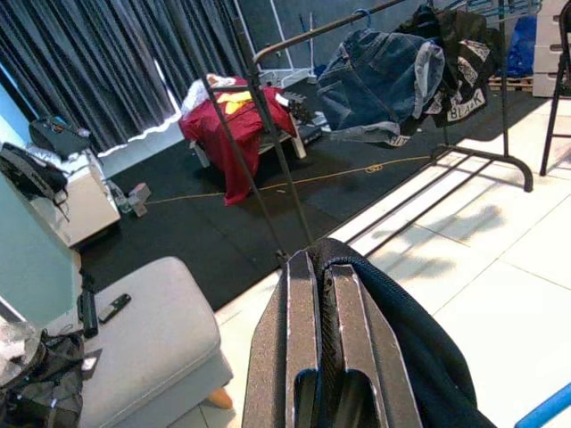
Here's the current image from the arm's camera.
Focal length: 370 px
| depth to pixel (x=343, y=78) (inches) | 42 |
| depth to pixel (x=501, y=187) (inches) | 60 |
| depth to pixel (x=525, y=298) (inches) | 43 |
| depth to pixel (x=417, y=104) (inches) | 41 |
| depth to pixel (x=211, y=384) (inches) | 39 |
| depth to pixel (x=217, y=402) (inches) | 42 |
